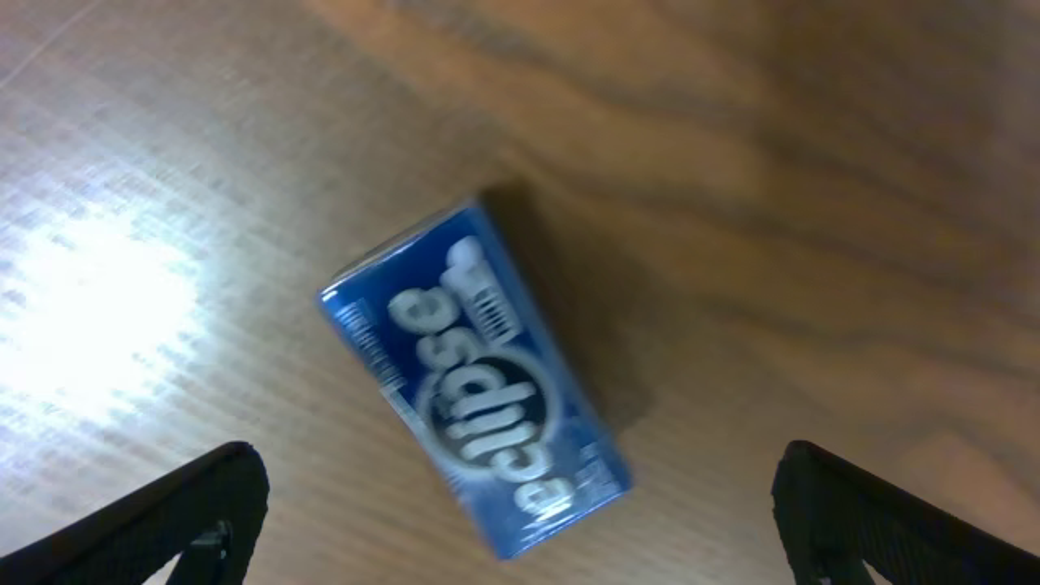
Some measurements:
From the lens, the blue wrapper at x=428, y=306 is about 10.7 centimeters away.
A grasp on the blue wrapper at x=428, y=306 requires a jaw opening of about 3.5 centimeters.
